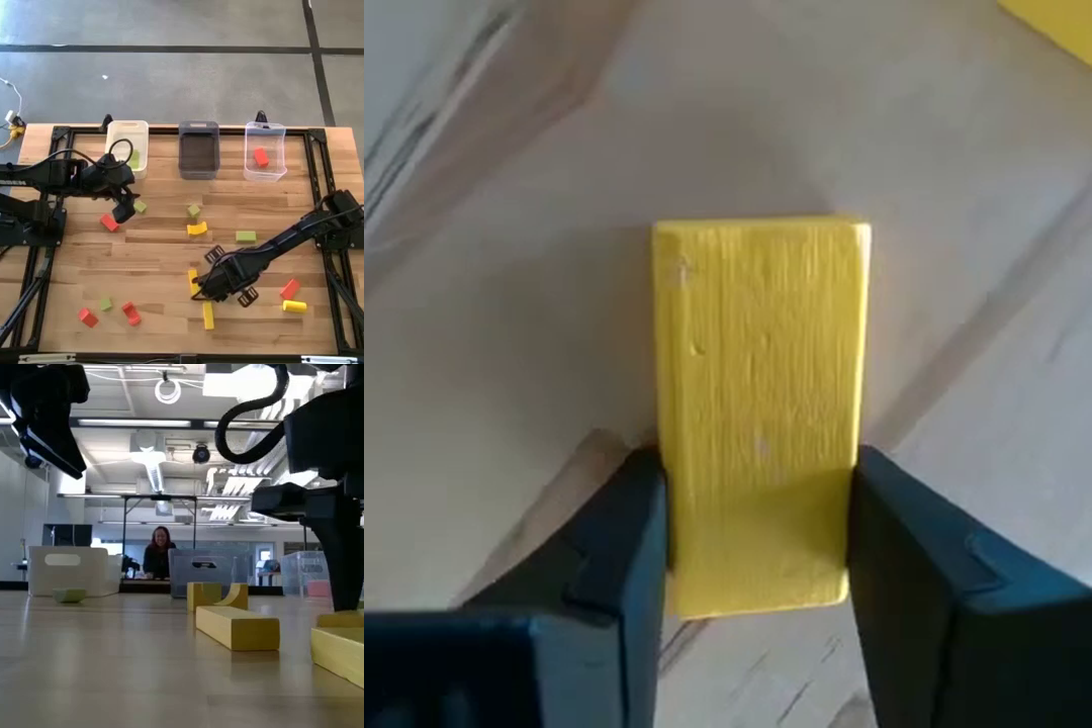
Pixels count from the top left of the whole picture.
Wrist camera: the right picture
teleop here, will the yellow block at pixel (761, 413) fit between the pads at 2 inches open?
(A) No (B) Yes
B
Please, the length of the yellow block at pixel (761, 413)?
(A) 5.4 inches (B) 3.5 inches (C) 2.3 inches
C
